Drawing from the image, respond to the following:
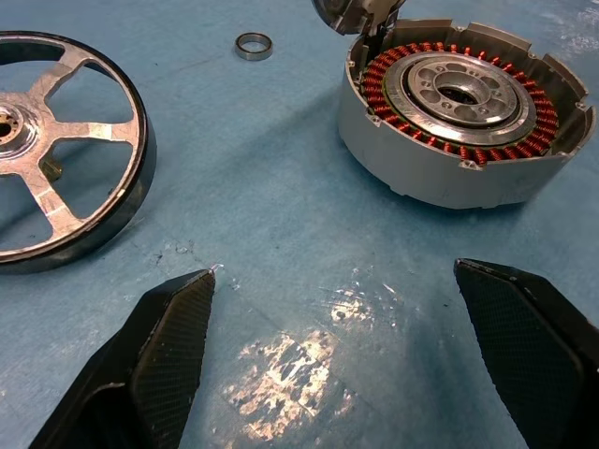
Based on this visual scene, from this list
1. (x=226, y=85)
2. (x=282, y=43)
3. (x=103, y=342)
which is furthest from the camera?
(x=282, y=43)

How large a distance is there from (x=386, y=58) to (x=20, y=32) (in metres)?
0.131

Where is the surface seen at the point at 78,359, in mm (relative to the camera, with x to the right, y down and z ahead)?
(-63, 37, 103)

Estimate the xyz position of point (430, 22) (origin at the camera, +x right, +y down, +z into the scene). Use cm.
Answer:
(5.7, -9.0, 15.9)

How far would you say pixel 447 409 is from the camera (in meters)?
0.106

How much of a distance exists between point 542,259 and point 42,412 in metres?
0.168

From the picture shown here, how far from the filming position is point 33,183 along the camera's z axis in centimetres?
10.7

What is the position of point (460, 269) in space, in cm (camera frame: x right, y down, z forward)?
(4.5, 1.2, 10.4)

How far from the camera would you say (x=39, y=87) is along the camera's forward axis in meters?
0.115

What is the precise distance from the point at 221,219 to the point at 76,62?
71 millimetres

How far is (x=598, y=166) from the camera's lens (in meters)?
0.166

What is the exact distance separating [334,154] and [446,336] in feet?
0.267

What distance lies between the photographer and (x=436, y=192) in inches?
4.94

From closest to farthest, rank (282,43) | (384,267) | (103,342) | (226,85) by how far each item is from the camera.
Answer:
(103,342), (384,267), (226,85), (282,43)

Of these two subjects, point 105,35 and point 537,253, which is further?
point 105,35

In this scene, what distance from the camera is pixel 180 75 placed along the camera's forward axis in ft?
0.554

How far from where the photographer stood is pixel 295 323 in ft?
0.376

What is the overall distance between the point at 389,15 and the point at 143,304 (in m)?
0.145

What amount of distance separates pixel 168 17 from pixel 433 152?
162 mm

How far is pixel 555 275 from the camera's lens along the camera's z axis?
5.26 inches

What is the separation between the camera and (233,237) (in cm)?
12.8

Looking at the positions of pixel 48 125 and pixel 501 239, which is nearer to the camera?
pixel 48 125
